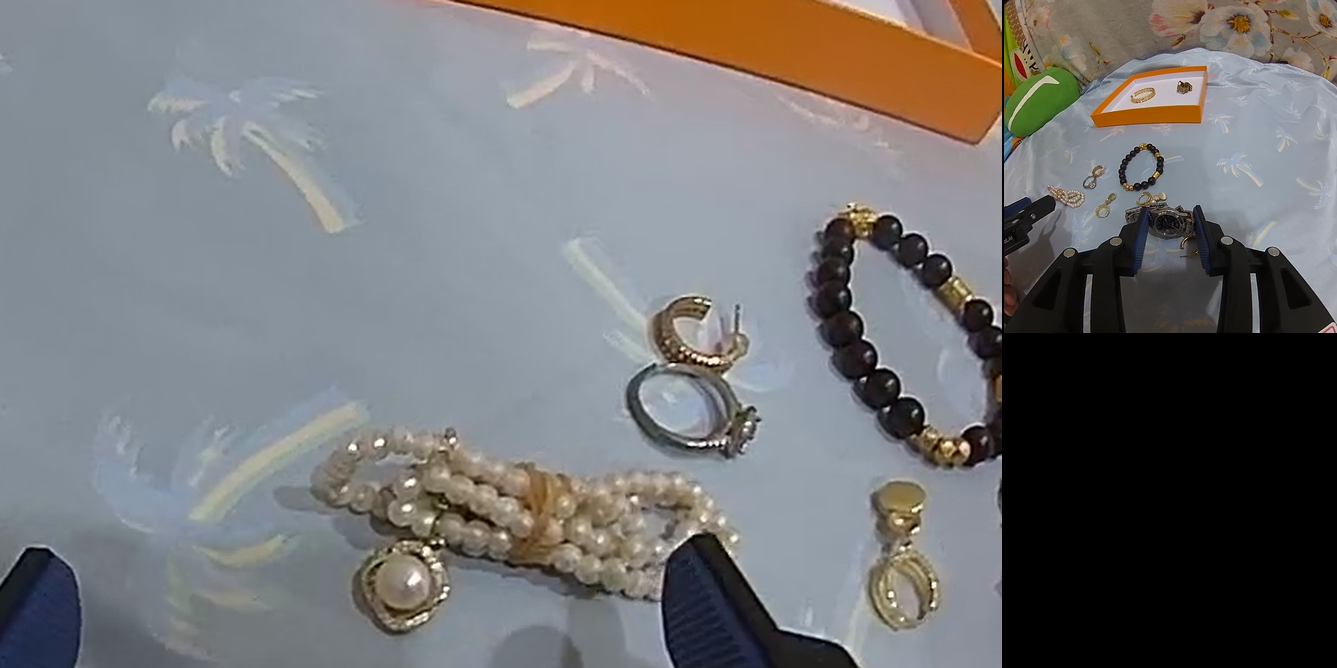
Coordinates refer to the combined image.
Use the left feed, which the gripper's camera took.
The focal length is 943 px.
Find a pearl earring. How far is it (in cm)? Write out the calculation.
Location: (404, 587)
Edge pixels: (369, 615), (438, 555)
Size in the image = √((438 - 369)² + (615 - 555)²) = 91 px
Actual size ≈ 1.4 cm
Distance = focal length × actual size / size in the image = 943 × 1.4 / 91 = 14.5 cm
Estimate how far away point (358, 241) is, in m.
0.18
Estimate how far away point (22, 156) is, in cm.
18.8
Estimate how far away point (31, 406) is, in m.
0.15
